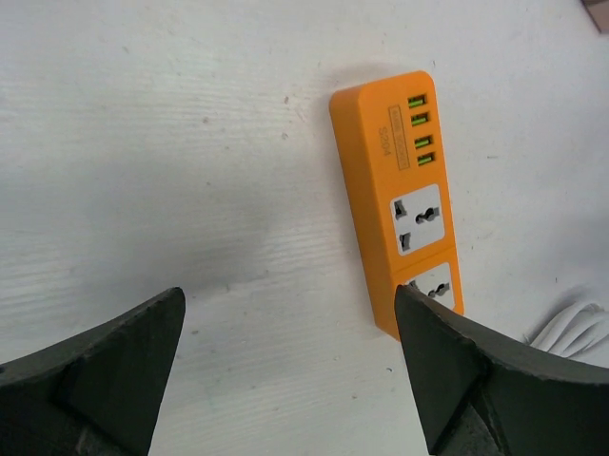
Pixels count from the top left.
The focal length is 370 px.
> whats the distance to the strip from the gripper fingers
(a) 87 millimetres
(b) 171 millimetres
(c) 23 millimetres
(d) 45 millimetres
a
